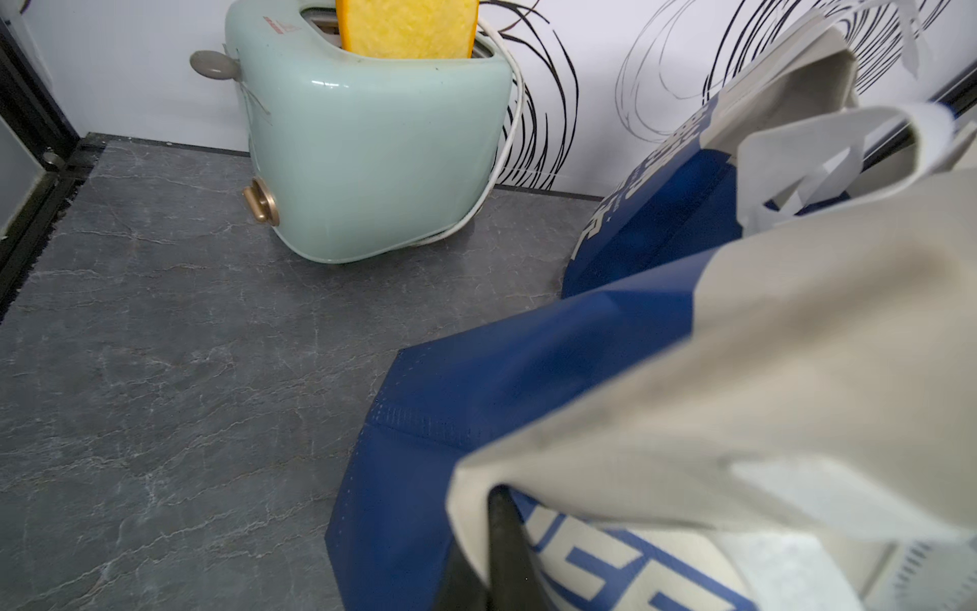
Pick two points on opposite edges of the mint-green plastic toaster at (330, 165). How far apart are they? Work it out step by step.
Actual span ≈ 15.4 cm
Opposite edges: (309, 258), (355, 55)
Span in pixels = √((355 - 309)² + (258 - 55)²) = 208 px
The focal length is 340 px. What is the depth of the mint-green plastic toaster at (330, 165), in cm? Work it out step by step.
Depth = focal length · actual span / span in pixels = 340 · 15.4 / 208 = 25.2 cm
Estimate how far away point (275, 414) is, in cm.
25.4
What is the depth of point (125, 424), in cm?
22.6
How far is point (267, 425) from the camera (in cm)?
24.9
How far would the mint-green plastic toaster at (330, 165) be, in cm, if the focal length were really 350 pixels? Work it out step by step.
Depth = focal length · actual span / span in pixels = 350 · 15.4 / 208 = 25.9 cm
